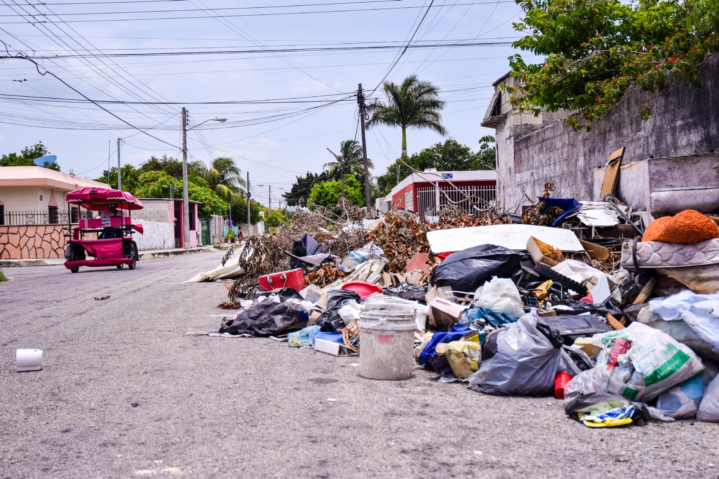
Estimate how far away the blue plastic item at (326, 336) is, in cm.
568.8
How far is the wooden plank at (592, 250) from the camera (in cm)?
763.7
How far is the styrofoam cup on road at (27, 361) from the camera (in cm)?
468.8
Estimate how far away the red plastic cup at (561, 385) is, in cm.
390.0
